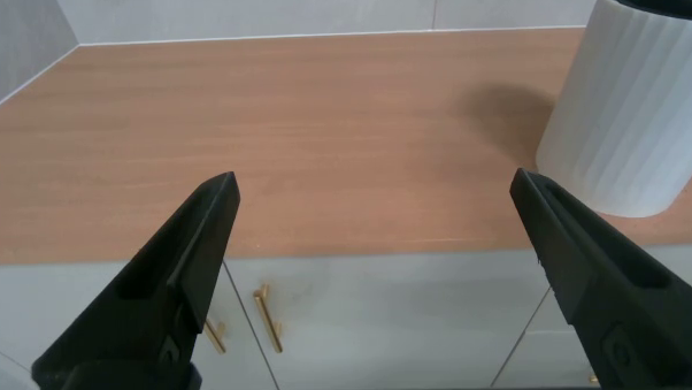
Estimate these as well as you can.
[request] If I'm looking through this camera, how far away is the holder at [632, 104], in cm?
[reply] roughly 33.6 cm
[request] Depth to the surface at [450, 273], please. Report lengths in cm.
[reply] roughly 44.6 cm
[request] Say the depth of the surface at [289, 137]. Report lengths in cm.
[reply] roughly 53.9 cm
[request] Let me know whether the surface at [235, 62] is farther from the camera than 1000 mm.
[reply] no
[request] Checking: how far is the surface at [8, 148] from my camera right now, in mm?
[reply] roughly 532 mm
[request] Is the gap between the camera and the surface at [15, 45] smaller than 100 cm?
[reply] yes
